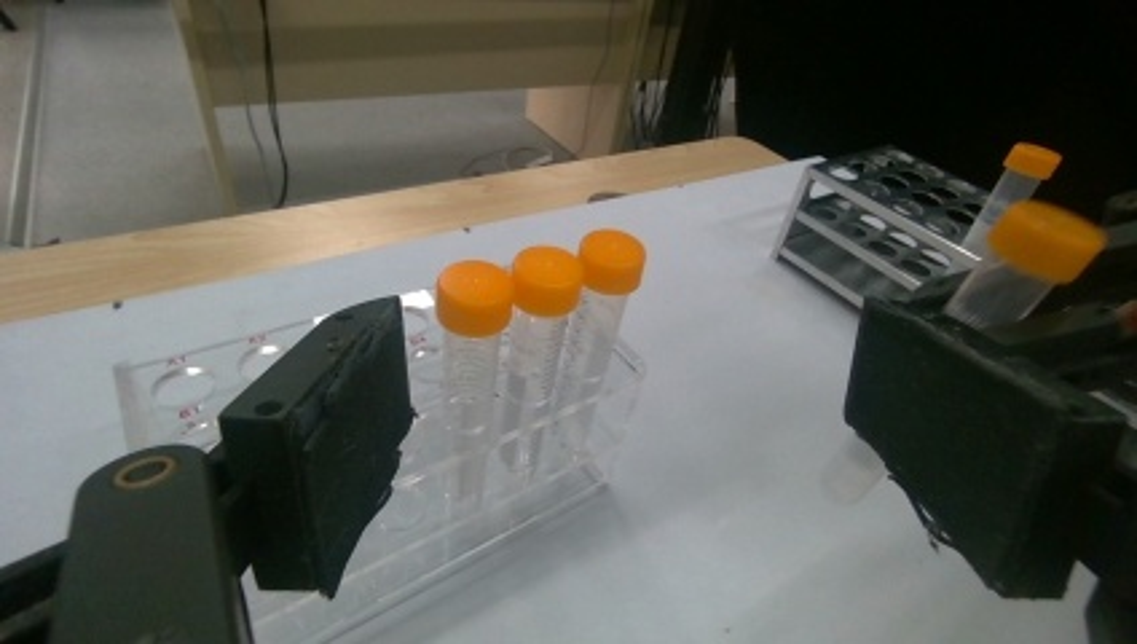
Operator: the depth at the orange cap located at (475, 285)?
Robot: 15.3 centimeters
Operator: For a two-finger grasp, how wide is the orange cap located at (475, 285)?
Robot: 1.9 centimeters
